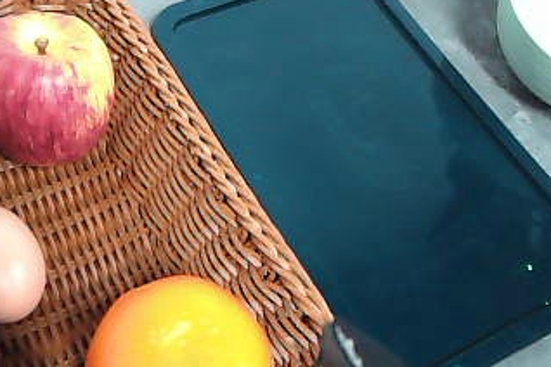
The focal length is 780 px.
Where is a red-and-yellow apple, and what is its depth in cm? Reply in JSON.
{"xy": [42, 68], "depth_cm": 36.3}
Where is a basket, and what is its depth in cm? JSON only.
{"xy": [156, 203], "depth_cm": 39.9}
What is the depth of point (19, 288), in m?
0.342
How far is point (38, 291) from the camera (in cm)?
35.0
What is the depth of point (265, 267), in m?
0.347
